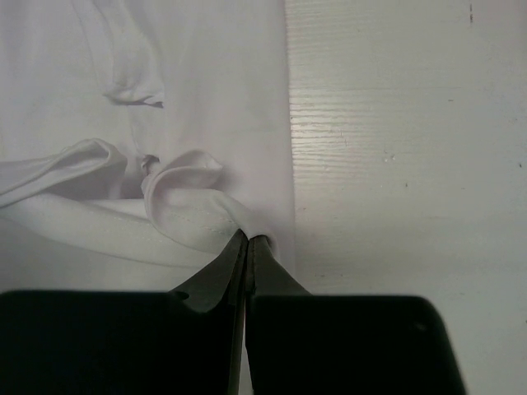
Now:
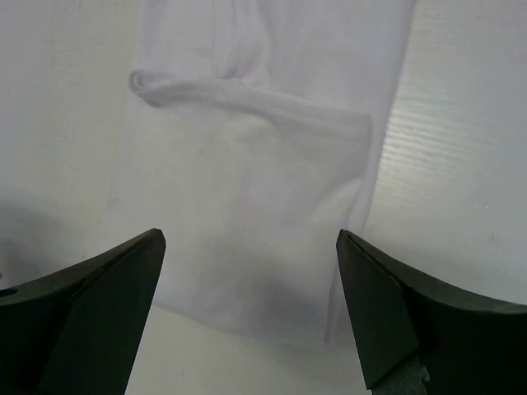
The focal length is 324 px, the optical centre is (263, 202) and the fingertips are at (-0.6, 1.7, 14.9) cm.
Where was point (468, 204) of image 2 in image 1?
[378, 160]
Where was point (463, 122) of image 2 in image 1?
[353, 89]
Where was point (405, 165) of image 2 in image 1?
[316, 140]
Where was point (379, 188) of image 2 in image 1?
[298, 166]
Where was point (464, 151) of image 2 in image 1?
[363, 114]
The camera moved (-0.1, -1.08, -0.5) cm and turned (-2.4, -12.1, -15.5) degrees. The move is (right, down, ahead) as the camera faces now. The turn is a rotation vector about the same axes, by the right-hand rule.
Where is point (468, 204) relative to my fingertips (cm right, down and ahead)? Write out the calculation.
Match in image 1: (378, 160)
Lens distortion: small
Without the rotation = (378, 160) rotated by (2.4, 12.1, 15.5) degrees = (473, 187)
Parallax in y = 187 - 204 = -17 px
Pixels from centre = 187 - 202 = -15 px
Depth = (focal length · move down - pixels from centre · move ahead) / parallax = (324 · (-1.08) - (-15) · (-0.5)) / (-17) = (-349.92 - 7.5) / (-17) = -357.42 / (-17) = 21.0 cm
Right of the camera ≈ 13.4 cm
Down from the camera ≈ 0.1 cm
From the fingertips = (right, down, depth) - fingertips = (13.4, 0.1, 21.0) - (-0.6, 1.7, 14.9) = (14.0, -1.6, 6.1) cm
Between the fingers? no
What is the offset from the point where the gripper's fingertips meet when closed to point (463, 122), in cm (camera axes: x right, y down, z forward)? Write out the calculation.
Match in image 1: (353, 89)
Lens distortion: small
Without the rotation = (353, 89) rotated by (2.4, 12.1, 15.5) degrees = (467, 103)
Parallax in y = 103 - 122 = -19 px
Pixels from centre = 103 - 202 = -99 px
Depth = (focal length · move down - pixels from centre · move ahead) / parallax = (324 · (-1.08) - (-99) · (-0.5)) / (-19) = (-349.92 - 49.5) / (-19) = -399.42 / (-19) = 21.0 cm
Right of the camera ≈ 13.1 cm
Down from the camera ≈ -5.3 cm
From the fingertips = (right, down, depth) - fingertips = (13.1, -5.3, 21.0) - (-0.6, 1.7, 14.9) = (13.7, -7.0, 6.1) cm
Between the fingers? no
